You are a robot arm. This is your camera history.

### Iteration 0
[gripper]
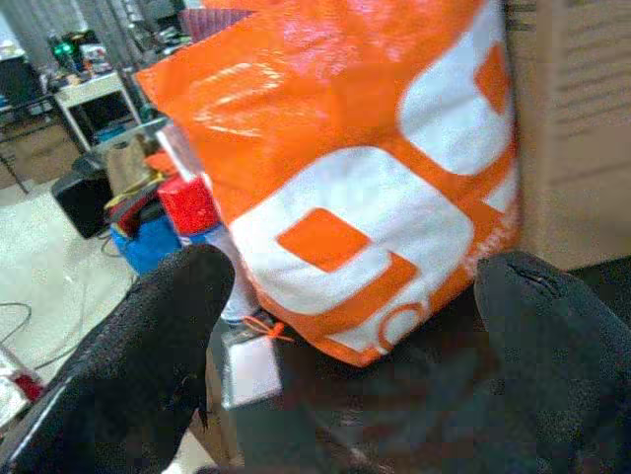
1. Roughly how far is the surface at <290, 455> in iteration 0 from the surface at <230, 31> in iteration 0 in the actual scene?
Just about 34.6 cm.
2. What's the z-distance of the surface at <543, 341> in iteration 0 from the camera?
The surface at <543, 341> in iteration 0 sits about 7.5 cm away.

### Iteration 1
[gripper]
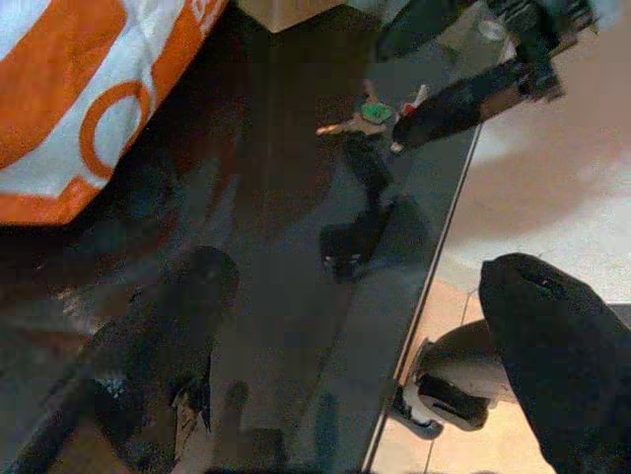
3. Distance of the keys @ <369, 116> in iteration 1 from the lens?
Roughly 29.5 cm.

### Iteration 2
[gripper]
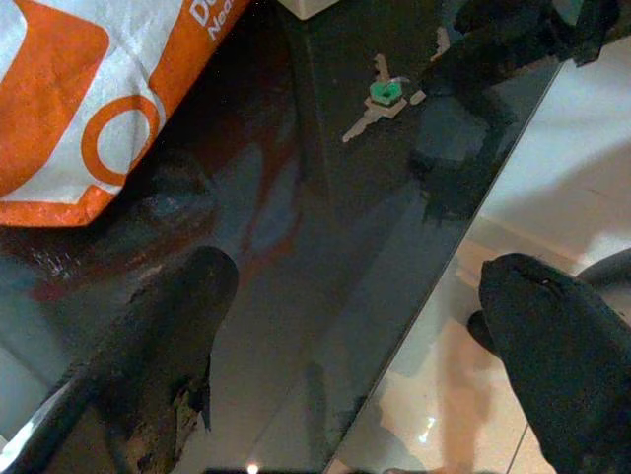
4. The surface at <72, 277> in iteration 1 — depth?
About 21.3 cm from the camera.
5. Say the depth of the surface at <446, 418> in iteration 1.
About 48.1 cm from the camera.
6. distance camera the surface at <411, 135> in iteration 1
About 23.0 cm from the camera.
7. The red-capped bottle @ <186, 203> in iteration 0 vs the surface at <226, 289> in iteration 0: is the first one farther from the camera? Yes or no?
yes
